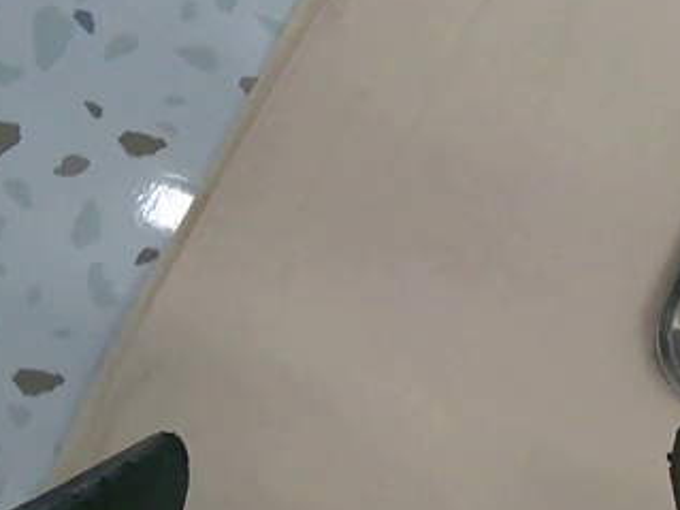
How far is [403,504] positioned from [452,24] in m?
0.214

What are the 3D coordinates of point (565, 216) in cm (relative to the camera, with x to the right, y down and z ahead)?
(10.2, -1.8, 36.7)

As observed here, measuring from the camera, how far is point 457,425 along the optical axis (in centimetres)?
35.9

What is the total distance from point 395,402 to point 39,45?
0.693 ft

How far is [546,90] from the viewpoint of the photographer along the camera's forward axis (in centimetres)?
37.3

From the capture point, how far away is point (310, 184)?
0.369 m

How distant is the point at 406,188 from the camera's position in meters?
0.369

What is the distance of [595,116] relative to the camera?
14.64 inches

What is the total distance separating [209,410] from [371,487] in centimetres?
7.6

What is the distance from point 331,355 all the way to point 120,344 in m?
0.087

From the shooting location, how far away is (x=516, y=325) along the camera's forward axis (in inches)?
14.28

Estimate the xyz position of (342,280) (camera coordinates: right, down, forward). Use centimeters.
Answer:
(0.2, 1.1, 36.5)

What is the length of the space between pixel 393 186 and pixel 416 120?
32 mm

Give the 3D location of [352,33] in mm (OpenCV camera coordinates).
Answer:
(7, -97, 375)

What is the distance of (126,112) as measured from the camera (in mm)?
372

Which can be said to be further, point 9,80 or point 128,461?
point 9,80

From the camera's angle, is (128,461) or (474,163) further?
(474,163)

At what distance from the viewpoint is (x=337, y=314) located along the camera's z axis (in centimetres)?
36.3

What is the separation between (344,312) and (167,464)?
0.224 m

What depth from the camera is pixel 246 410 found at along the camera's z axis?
0.360 m
